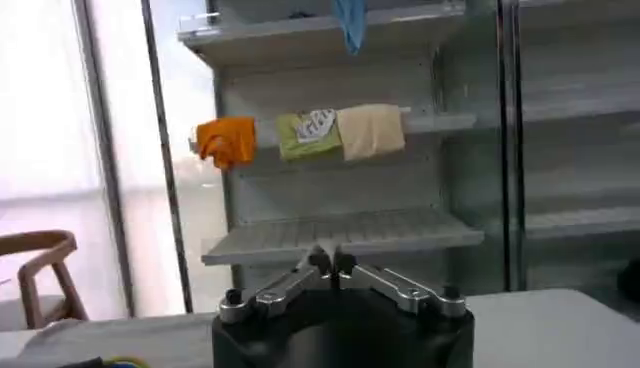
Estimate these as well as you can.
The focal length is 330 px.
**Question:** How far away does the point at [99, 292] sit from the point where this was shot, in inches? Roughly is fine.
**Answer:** I'd say 71 inches.

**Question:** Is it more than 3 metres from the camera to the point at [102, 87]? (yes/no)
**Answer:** no

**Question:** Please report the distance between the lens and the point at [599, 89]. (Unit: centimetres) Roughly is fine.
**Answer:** The camera is 128 centimetres from the point at [599, 89].

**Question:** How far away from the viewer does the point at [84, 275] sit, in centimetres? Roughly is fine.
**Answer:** Maybe 179 centimetres.

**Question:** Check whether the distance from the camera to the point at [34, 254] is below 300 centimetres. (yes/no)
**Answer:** yes

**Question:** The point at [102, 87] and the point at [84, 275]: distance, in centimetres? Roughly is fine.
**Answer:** Estimated: 101 centimetres.

